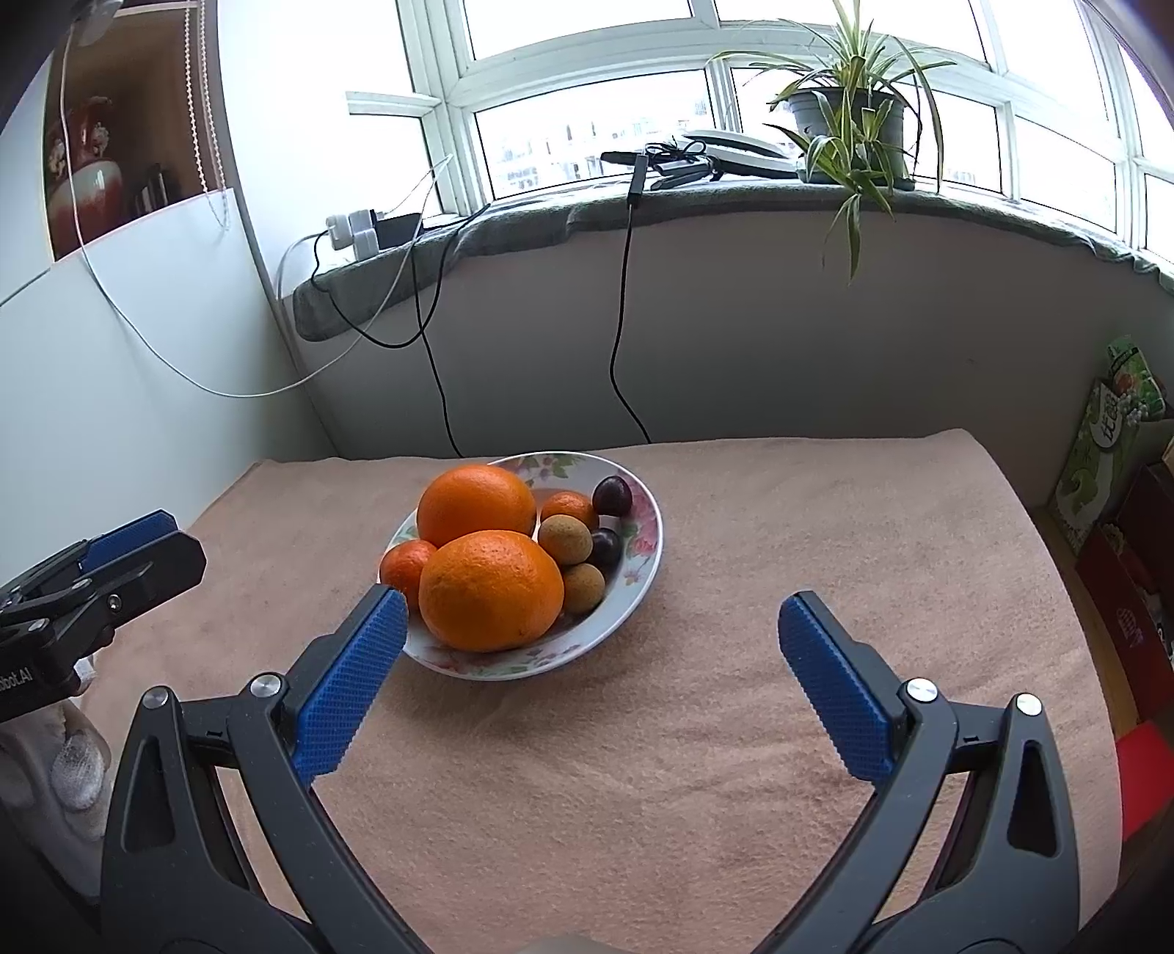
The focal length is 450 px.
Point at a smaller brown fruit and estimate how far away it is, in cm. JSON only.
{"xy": [585, 584], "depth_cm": 23.2}
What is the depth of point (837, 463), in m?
0.30
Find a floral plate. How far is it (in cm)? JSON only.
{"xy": [548, 472], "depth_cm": 32.4}
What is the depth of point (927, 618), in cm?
18.6
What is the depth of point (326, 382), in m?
0.58
